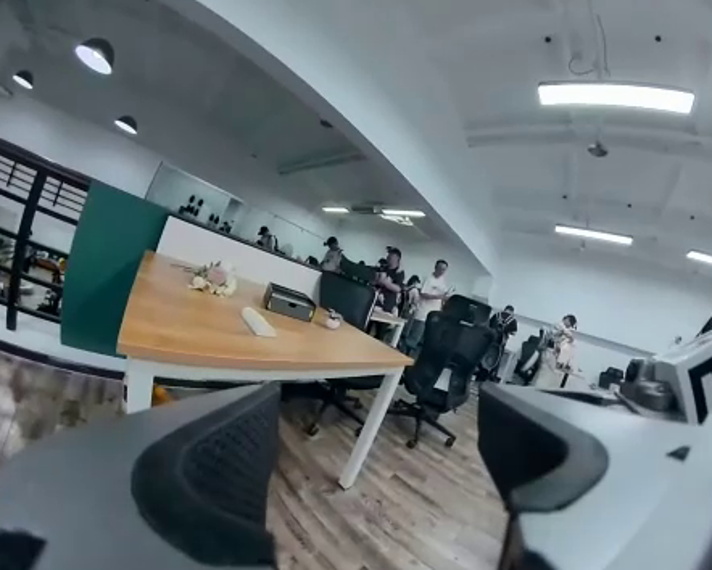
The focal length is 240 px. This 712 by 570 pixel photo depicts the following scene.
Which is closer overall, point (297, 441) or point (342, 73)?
point (297, 441)

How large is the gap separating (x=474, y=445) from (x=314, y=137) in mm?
5210

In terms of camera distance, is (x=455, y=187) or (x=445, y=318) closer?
(x=445, y=318)

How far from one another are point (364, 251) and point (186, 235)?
531.6cm

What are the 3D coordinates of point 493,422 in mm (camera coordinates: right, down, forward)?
(48, 50, 72)

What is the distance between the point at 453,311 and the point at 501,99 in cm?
257.0

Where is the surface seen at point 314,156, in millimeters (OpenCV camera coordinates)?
(-945, -2817, 4939)

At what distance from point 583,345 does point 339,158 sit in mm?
5970

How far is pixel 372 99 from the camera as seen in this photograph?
5.702 feet

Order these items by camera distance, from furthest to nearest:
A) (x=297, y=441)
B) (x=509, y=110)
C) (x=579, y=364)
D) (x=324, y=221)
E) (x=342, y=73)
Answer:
1. (x=324, y=221)
2. (x=579, y=364)
3. (x=509, y=110)
4. (x=342, y=73)
5. (x=297, y=441)

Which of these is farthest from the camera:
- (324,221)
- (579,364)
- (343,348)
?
(324,221)

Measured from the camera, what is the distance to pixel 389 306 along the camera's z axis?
10.488ft

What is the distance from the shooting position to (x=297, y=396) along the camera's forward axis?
68.32 inches

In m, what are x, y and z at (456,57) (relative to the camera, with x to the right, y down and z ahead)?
(1.004, -2.372, 1.784)

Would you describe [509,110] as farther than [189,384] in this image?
Yes

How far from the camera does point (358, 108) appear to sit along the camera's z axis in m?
1.672

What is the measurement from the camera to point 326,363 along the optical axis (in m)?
0.669

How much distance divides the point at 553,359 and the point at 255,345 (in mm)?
4399

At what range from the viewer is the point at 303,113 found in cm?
354.2

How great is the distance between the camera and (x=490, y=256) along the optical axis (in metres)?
4.367

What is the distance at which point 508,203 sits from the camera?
12.803ft

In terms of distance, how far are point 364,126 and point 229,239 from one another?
4.535 feet

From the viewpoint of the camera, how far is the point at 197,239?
1.181 meters
